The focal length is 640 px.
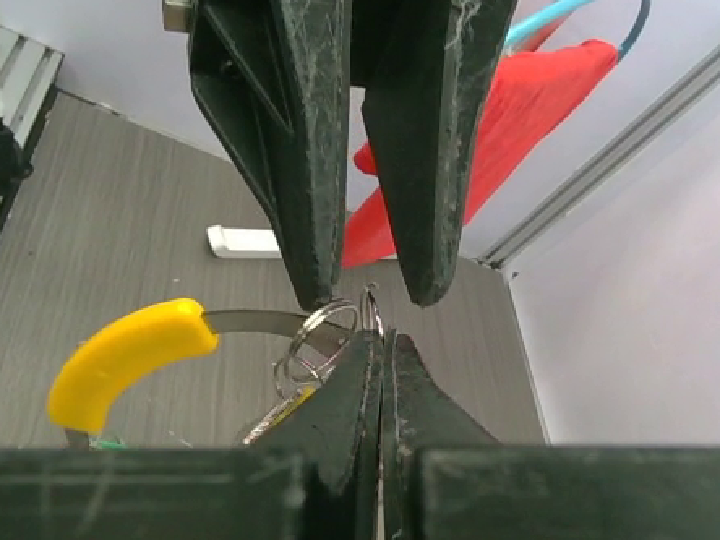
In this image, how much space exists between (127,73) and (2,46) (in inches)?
5.33

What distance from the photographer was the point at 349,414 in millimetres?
94

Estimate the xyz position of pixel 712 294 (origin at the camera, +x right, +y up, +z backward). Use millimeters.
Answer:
(428, -30, -749)

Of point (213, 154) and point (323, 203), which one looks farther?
point (213, 154)

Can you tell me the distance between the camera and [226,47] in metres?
0.156

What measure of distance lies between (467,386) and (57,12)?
0.676m

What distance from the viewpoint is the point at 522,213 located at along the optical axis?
1041mm

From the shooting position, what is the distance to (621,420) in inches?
31.59

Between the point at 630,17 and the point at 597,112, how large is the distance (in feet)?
0.489

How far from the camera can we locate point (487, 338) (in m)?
0.939

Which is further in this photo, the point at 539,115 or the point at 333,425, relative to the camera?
the point at 539,115

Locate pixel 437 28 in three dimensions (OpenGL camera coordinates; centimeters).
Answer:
(1.8, 5.5, -14.4)

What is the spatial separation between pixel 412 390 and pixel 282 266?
2.268 feet

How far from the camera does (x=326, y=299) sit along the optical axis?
0.143m

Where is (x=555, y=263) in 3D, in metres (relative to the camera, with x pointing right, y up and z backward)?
(0.310, 0.010, -0.996)

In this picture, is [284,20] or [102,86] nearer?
[284,20]

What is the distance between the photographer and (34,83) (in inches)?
28.88

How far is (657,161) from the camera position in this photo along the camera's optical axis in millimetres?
877

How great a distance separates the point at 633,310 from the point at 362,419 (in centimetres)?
83.3

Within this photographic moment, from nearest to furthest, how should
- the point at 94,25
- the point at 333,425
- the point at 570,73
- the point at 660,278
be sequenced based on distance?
the point at 333,425
the point at 570,73
the point at 94,25
the point at 660,278

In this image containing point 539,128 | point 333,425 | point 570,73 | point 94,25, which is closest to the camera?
point 333,425

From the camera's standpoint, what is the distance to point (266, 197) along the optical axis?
0.158m

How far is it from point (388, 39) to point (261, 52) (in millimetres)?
38
